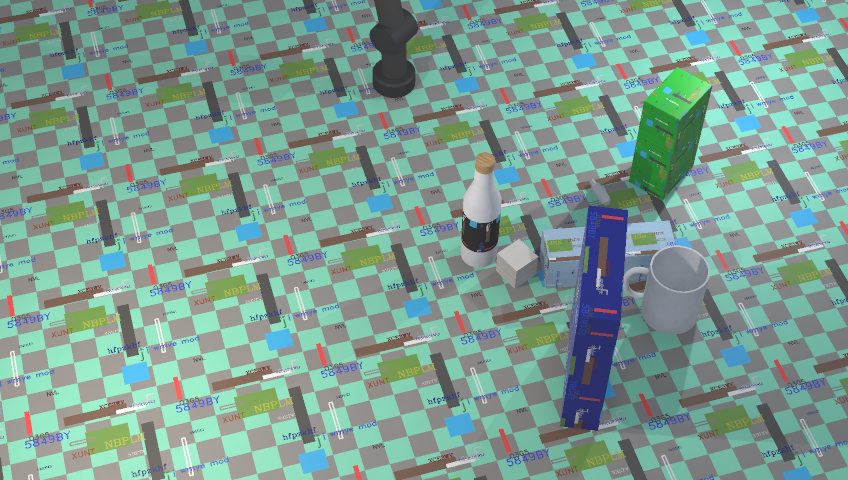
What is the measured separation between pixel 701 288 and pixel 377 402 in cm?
52.3

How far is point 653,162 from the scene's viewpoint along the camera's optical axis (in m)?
2.424

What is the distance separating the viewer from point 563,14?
2.756 metres

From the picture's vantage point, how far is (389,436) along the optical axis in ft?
7.151

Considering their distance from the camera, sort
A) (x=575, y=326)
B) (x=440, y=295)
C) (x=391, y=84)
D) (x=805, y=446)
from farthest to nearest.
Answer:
(x=391, y=84), (x=440, y=295), (x=805, y=446), (x=575, y=326)

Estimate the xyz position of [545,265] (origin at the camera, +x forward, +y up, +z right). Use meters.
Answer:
(2.339, -0.041, 0.195)

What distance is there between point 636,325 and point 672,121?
1.084 feet

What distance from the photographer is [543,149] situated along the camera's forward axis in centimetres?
254.2

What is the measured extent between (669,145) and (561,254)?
0.260m

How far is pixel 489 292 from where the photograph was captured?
92.46 inches

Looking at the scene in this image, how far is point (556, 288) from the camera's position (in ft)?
7.727

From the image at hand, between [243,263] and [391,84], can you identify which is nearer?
[243,263]

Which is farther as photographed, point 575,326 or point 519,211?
point 519,211

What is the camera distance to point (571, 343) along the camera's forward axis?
6.956 ft

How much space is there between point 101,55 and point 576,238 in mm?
959

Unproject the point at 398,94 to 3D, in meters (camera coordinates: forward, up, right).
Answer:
(2.603, 0.259, -0.045)

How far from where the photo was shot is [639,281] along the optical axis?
7.764 feet
